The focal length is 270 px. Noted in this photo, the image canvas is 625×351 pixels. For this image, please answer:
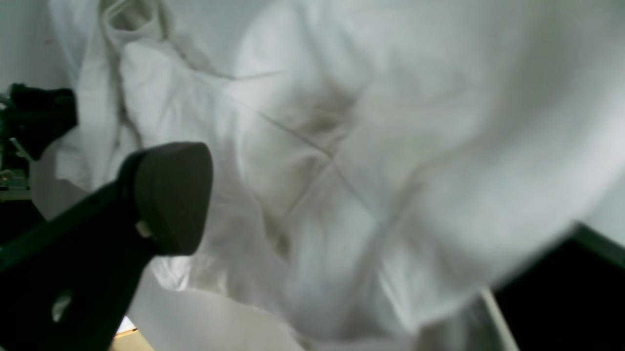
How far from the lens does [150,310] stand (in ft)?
0.883
